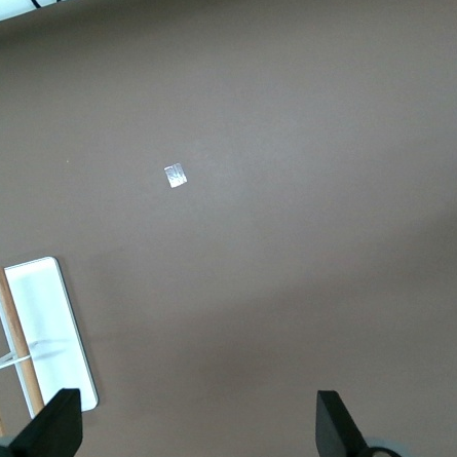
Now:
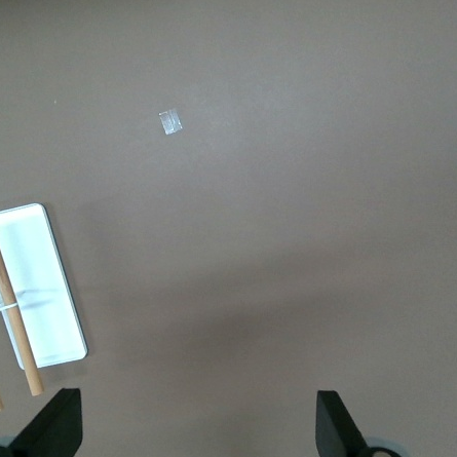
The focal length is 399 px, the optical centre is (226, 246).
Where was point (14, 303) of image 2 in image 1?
[27, 355]
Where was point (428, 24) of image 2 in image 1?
[414, 76]
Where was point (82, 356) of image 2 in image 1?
[93, 406]
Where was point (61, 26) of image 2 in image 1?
[73, 93]
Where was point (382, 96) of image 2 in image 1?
[376, 143]
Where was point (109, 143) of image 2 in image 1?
[118, 197]
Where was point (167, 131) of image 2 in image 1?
[173, 185]
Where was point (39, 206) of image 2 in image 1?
[52, 259]
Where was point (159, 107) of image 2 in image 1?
[164, 162]
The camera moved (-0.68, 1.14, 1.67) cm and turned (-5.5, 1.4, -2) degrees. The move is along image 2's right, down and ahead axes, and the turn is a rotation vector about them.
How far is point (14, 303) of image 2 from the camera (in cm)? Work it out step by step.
Same point in image 1: (27, 355)
Lens distortion: small
Without the rotation = (27, 355) rotated by (5.5, -1.4, 2) degrees = (16, 309)
Shift in y = 309 − 303 = 6 px, too small to triangulate
Depth by eye ≈ 48.8 cm
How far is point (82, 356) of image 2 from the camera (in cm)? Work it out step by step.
Same point in image 1: (93, 406)
Lens distortion: small
Without the rotation = (93, 406) rotated by (5.5, -1.4, 2) degrees = (82, 359)
Shift in y = 359 − 356 = 3 px, too small to triangulate
Depth by eye ≈ 59.5 cm
